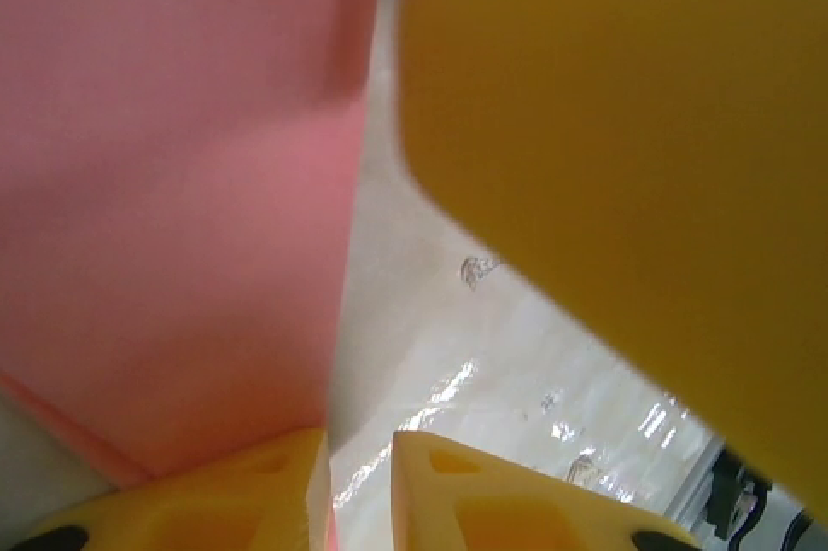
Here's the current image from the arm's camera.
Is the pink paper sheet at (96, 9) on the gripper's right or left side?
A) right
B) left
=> B) left
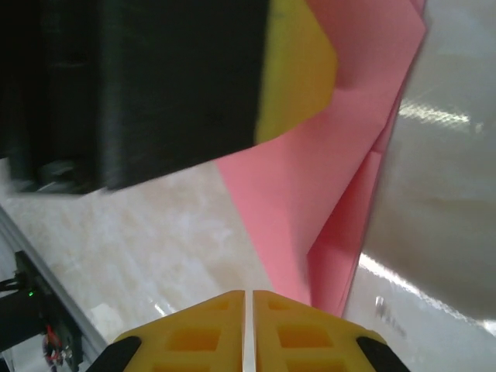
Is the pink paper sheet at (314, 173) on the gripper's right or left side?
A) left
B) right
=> B) right
